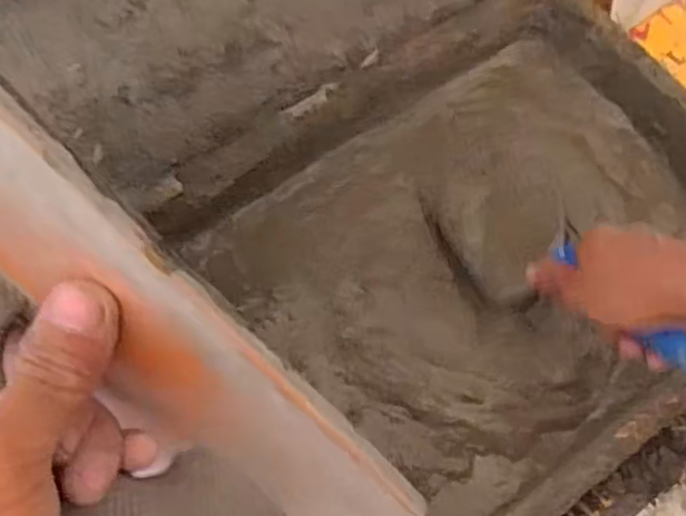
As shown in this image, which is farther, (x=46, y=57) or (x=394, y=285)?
(x=394, y=285)

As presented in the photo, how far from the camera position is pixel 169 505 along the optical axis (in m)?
0.273

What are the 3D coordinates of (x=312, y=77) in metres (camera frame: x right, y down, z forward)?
(-0.025, -0.165, 0.684)

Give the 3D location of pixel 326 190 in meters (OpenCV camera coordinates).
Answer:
(-0.012, -0.058, 0.639)

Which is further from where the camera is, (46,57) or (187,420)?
(46,57)

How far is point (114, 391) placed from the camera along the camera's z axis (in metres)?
0.278

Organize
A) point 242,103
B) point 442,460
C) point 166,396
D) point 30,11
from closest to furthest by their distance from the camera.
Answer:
point 166,396
point 30,11
point 442,460
point 242,103

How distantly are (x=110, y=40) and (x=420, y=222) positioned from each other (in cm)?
26.6

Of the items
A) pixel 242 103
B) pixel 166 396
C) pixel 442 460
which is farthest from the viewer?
pixel 242 103

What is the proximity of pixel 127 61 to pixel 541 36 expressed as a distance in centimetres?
37.5

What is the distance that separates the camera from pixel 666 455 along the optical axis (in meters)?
0.555

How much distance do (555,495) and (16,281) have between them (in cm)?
35.7

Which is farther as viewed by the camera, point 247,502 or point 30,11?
point 30,11

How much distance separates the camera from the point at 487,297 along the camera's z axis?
57.5 centimetres

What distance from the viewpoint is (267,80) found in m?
0.655

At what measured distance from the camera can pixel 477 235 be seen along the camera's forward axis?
1.944ft

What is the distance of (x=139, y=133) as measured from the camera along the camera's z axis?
59.9 cm

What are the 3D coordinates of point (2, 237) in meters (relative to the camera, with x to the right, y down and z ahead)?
(-0.102, -0.005, 0.232)

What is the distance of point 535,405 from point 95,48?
41.1 centimetres

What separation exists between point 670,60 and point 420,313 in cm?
42.1

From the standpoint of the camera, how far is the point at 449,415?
54.7 centimetres

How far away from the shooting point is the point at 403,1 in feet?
2.244

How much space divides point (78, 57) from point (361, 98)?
0.220 m
